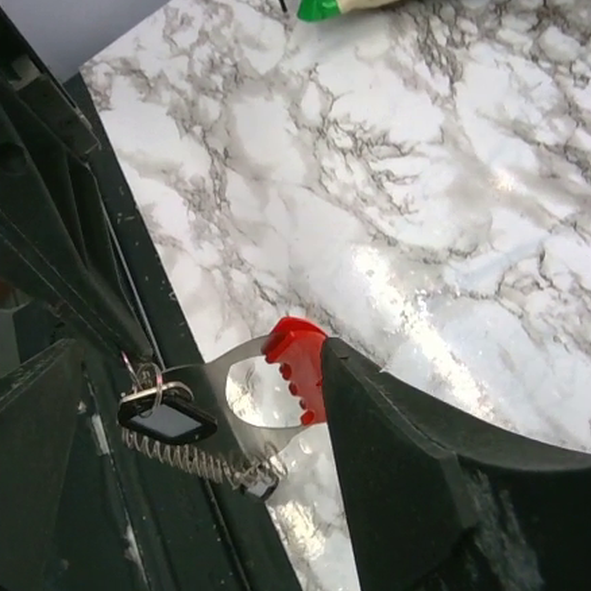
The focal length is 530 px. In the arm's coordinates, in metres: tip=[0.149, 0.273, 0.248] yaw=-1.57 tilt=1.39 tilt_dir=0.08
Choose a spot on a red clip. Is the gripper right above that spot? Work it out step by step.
Red clip: pixel (293, 346)
Where the gripper would land: (358, 474)
Gap right in the picture: about 0.010 m (measured parallel to the ground, though from here the point appears left of the landing spot)
Gap up in the picture: about 0.024 m
Picture right, in the arm's axes = (cos(yaw), sin(yaw)) = (cos(-1.57), sin(-1.57)) = (0.001, -1.000)
Picture up, in the arm's axes = (-sin(yaw), cos(yaw)) = (1.000, 0.001)
Move = gap right * picture right + gap up * picture up = 0.010 * (0.001, -1.000) + 0.024 * (1.000, 0.001) = (0.024, -0.010) m
Goal = tip + move = (0.149, 0.273) + (0.024, -0.010) = (0.173, 0.263) m
Distance to move = sqrt(0.024^2 + (-0.010)^2) = 0.026 m
Lined up (within 0.02 m)? 0.026 >= 0.02, so no
